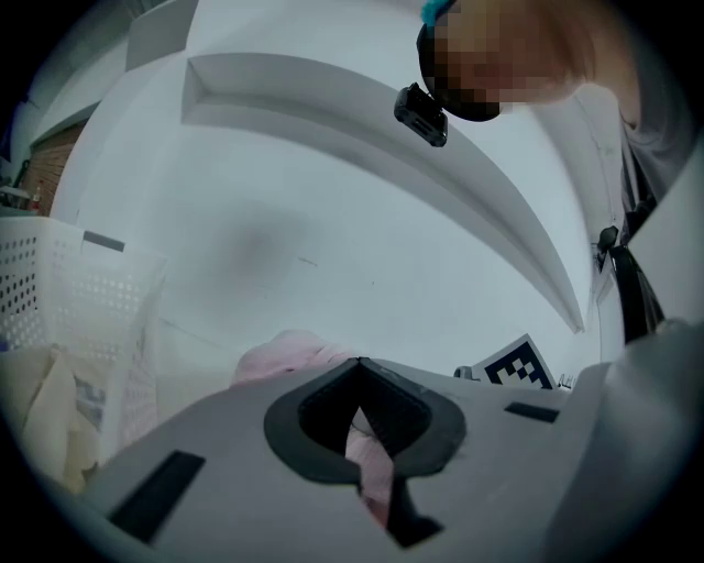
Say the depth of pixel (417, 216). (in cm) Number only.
46.4
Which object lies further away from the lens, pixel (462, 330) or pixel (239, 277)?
pixel (462, 330)
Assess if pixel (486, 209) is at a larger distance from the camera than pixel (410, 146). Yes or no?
Yes
